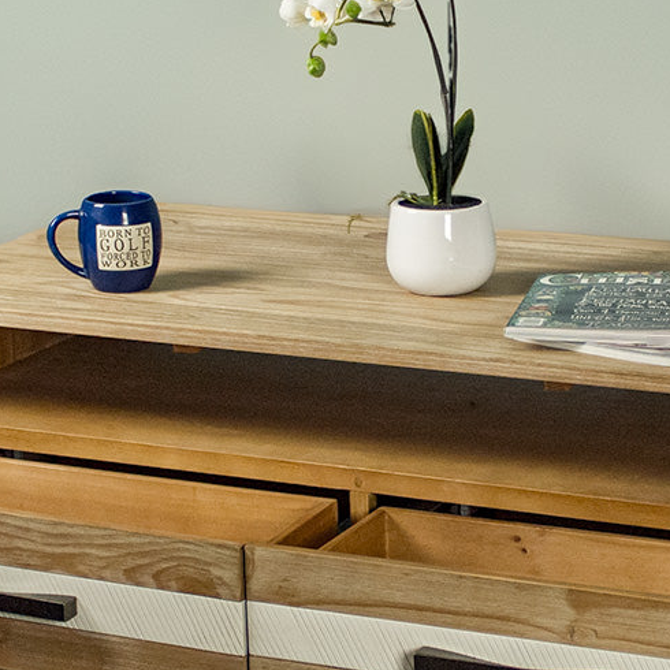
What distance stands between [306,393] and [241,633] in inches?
18.4

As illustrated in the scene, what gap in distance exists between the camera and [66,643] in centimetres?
188

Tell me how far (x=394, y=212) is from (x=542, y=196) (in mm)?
333

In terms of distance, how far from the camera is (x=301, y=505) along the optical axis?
75.7 inches

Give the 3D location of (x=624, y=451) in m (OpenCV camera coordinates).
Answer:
(0.30, 0.12, 1.98)

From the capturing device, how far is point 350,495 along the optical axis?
1.97m

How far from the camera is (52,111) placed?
2.44 metres

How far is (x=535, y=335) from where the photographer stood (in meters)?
1.77

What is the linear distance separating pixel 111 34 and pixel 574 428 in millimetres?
787

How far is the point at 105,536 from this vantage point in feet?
5.97

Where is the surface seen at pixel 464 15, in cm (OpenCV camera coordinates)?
(15, -37, 219)

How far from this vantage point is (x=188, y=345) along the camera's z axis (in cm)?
190

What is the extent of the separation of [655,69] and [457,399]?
0.44 metres

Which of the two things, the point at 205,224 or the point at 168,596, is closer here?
the point at 168,596

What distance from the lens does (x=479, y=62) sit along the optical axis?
220cm

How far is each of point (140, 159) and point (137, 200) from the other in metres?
0.38

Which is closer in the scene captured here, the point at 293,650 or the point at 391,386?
the point at 293,650

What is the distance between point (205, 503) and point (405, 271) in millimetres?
321

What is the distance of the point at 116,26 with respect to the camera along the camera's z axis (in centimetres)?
237

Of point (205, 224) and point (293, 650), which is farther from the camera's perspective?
point (205, 224)

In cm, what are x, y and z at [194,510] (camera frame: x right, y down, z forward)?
(-15, 18, 199)
